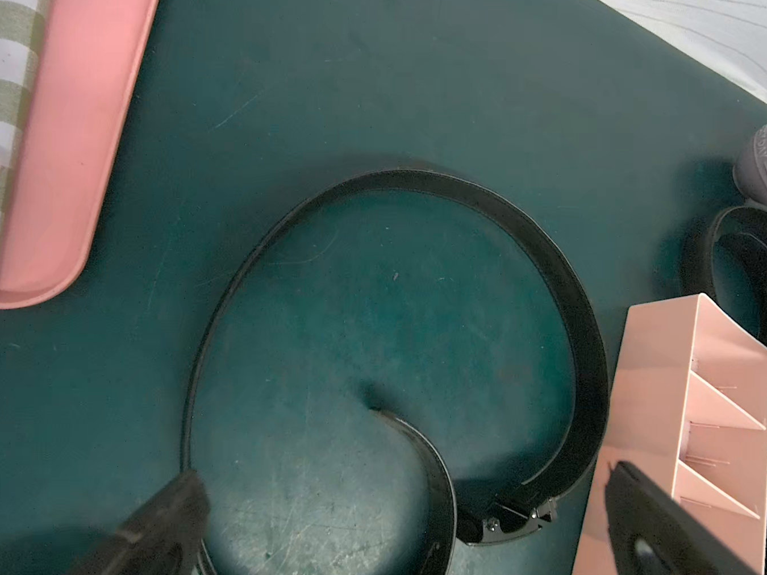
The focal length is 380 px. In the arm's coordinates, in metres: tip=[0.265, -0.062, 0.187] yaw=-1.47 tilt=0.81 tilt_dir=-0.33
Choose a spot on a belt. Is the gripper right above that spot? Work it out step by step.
Belt: pixel (520, 511)
Going straight down, the gripper lands at: (287, 432)
Error right in the picture ≈ 0.165 m
Error up in the picture ≈ -0.056 m
Picture right, in the arm's axes = (cos(yaw), sin(yaw)) = (cos(-1.47), sin(-1.47)) = (0.101, -0.995)
Picture up, in the arm's axes = (-sin(yaw), cos(yaw)) = (0.995, 0.101)
Move = error right × picture right + error up × picture up = 0.165 × (0.101, -0.995) + (-0.056) × (0.995, 0.101) = (-0.039, -0.170) m
Target = tip + move = (0.265, -0.062) + (-0.039, -0.170) = (0.226, -0.232) m
Length of the move = √((-0.039)² + (-0.170)²) = 0.174 m
Lined up (within 0.02 m)? 0.174 ≥ 0.02, so no
